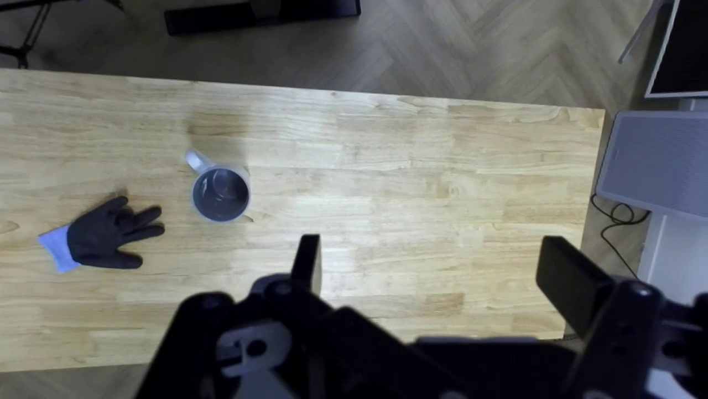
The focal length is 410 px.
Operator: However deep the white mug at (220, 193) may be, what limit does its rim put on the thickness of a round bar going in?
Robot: 2.9 inches
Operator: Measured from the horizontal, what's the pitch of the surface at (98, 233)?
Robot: 3 deg
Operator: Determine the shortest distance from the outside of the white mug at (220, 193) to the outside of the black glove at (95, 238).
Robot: 3.4 inches
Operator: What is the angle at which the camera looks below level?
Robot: 73 deg
